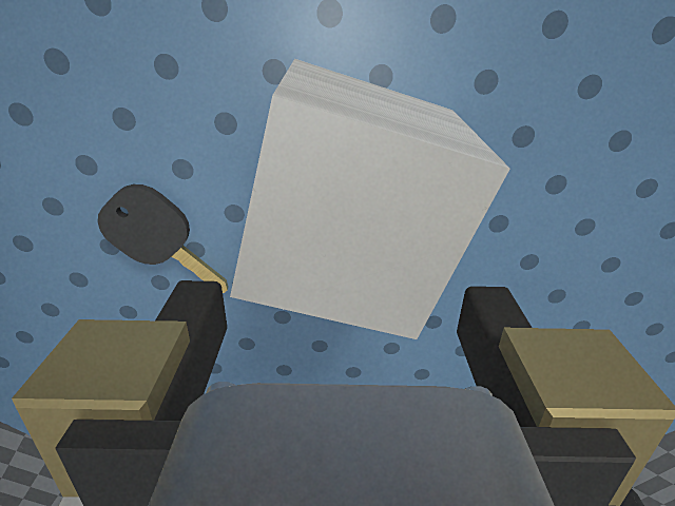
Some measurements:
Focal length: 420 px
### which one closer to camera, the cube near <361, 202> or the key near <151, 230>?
the cube

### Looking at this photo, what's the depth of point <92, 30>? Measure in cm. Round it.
12 centimetres

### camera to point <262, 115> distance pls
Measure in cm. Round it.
13 centimetres

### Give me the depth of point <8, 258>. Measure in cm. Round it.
16 centimetres

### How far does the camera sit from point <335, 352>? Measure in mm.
183 millimetres

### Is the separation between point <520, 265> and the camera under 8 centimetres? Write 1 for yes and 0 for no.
0

